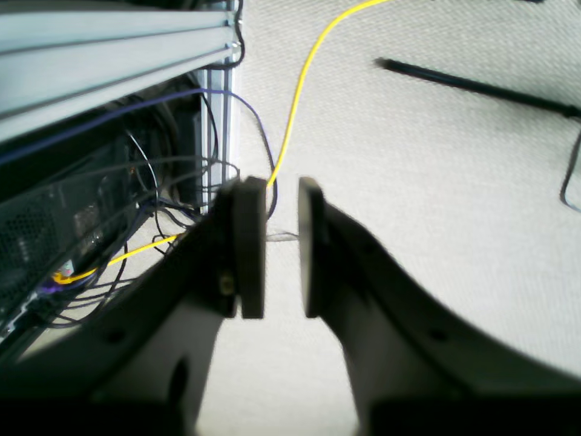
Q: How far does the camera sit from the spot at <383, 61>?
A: 56.3 cm.
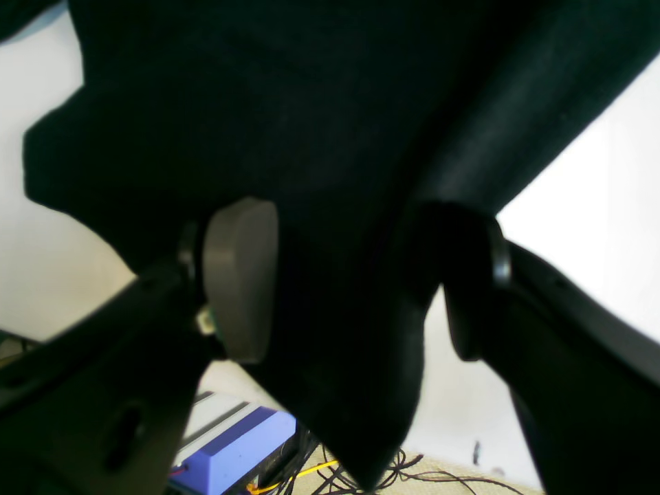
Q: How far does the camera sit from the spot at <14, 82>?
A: 20.6 cm.
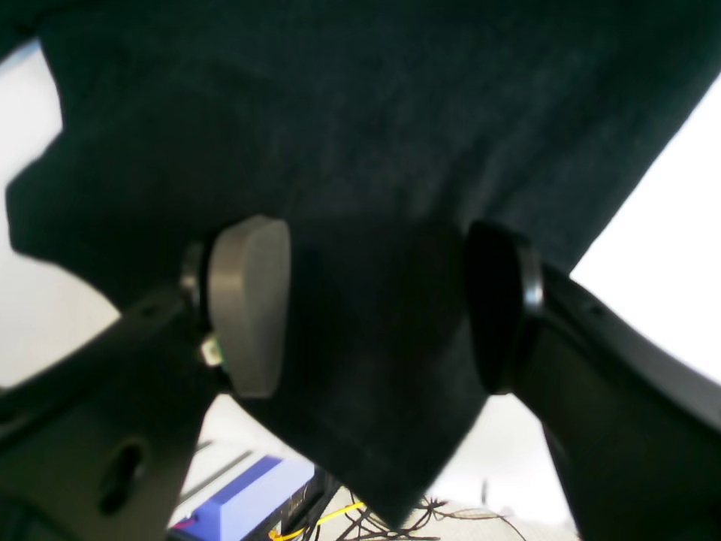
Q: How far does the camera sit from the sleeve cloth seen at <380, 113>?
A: 12.0 cm.
